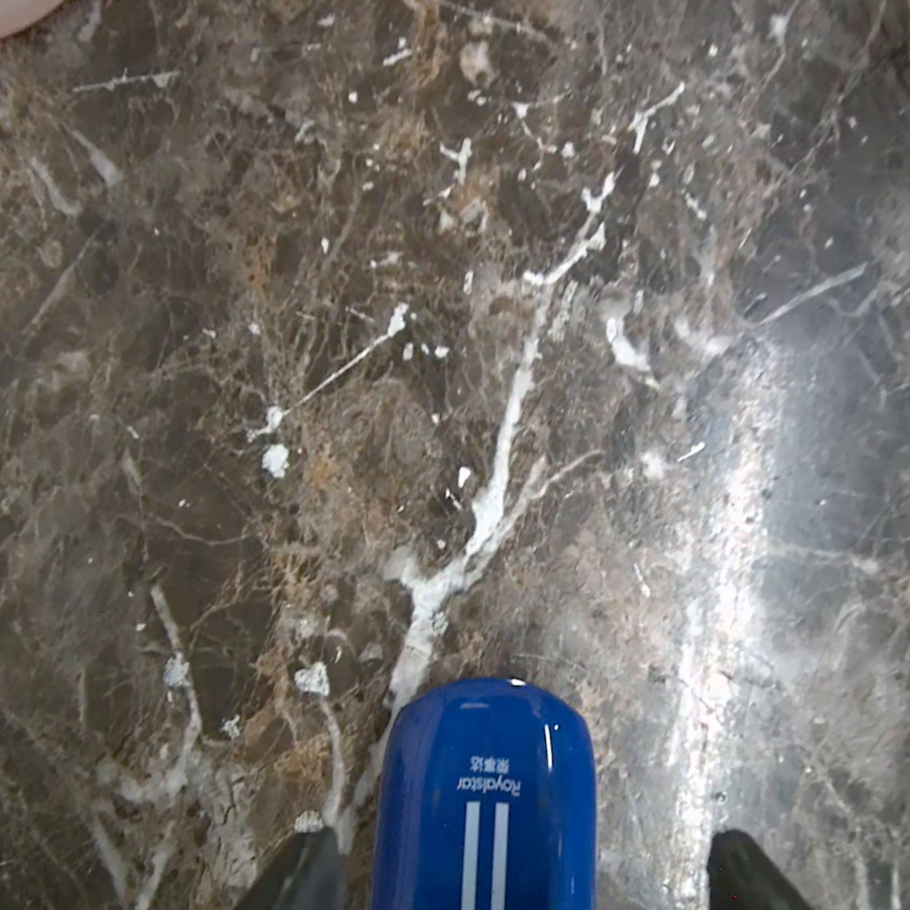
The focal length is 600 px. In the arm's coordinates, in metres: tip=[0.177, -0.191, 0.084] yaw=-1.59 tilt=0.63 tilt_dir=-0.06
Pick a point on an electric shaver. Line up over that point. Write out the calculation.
Electric shaver: at (485, 839)
Spot straight below the gripper: (516, 779)
Error right in the picture ≈ -0.008 m
Error up in the picture ≈ -0.012 m
Picture right, in the arm's axes = (cos(yaw), sin(yaw)) = (cos(-1.59), sin(-1.59)) = (-0.019, -1.000)
Picture up, in the arm's axes = (-sin(yaw), cos(yaw)) = (1.000, -0.019)
Move = error right × picture right + error up × picture up = -0.008 × (-0.019, -1.000) + (-0.012) × (1.000, -0.019) = (-0.012, 0.008) m
New position = tip + move = (0.177, -0.191) + (-0.012, 0.008) = (0.165, -0.183) m
Length of the move = √((-0.012)² + 0.008²) = 0.014 m
Lined up already (within 0.02 m)? 0.014 < 0.02, so yes
